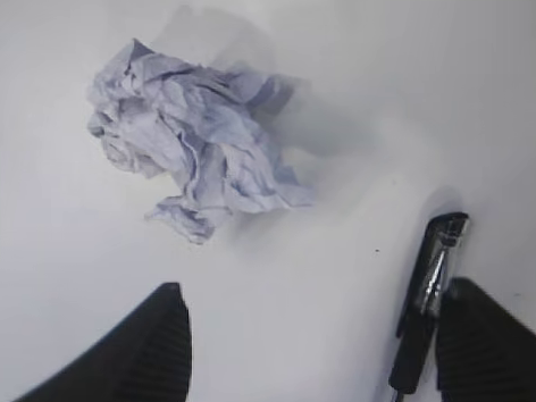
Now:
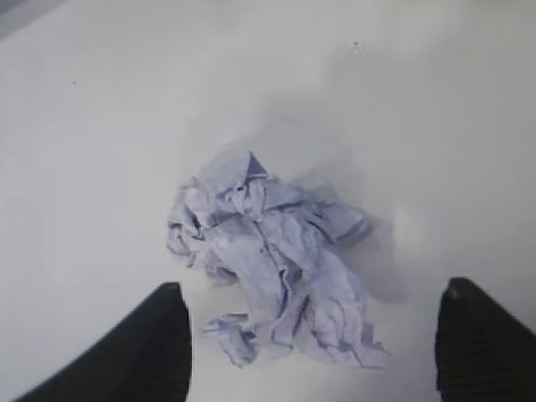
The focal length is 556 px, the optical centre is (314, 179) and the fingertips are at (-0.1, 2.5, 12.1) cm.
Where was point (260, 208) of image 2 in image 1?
[142, 82]
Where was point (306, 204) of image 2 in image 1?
[197, 72]
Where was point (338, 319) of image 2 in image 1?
[253, 167]
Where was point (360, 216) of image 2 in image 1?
[267, 76]
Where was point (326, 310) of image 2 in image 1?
[238, 161]
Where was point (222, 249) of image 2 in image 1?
[127, 133]
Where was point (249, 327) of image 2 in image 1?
[188, 204]
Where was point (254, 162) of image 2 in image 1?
[140, 46]
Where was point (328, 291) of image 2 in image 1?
[227, 140]
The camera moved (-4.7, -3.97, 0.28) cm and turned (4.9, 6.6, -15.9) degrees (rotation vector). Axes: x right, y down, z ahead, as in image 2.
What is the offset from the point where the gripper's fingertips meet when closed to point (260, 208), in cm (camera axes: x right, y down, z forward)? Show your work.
Match in image 1: (142, 82)
Lens distortion: small
With the camera's turn undone = (142, 82) rotated by (-4.9, -6.6, 15.9) degrees = (101, 74)
Parallax in x = 101 - 260 = -159 px
Pixels from centre = 101 - 314 = -213 px
Depth = (focal length * move right - pixels from centre * move ahead) / parallax = (556 * (-4.7) - (-213) * 0.28) / (-159) = (-2613.2 - (-59.64)) / (-159) = -2553.56 / (-159) = 16.1 cm
Right of the camera = (x - centre x) * depth / focal length = (260 - 314) * 16.1 / 556 = -1.6 cm
Down from the camera = (y - centre y) * depth / focal length = (208 - 179) * 16.1 / 556 = 0.8 cm
Offset = (right, down, depth) - fingertips = (-1.6, 0.8, 16.1) - (-0.1, 2.5, 12.1) = (-1.5, -1.7, 4.0) cm
Between the fingers? no
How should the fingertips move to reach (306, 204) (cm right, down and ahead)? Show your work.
Match in image 1: (197, 72)
Lens distortion: small
With the camera's turn undone = (197, 72) rotated by (-4.9, -6.6, 15.9) degrees = (159, 81)
Parallax in x = 159 - 306 = -147 px
Pixels from centre = 159 - 314 = -155 px
Depth = (focal length * move right - pixels from centre * move ahead) / parallax = (556 * (-4.7) - (-155) * 0.28) / (-147) = (-2613.2 - (-43.4)) / (-147) = -2569.8 / (-147) = 17.5 cm
Right of the camera = (x - centre x) * depth / focal length = (306 - 314) * 17.5 / 556 = -0.3 cm
Down from the camera = (y - centre y) * depth / focal length = (204 - 179) * 17.5 / 556 = 0.8 cm
Offset = (right, down, depth) - fingertips = (-0.3, 0.8, 17.5) - (-0.1, 2.5, 12.1) = (-0.2, -1.7, 5.4) cm
Between the fingers? no
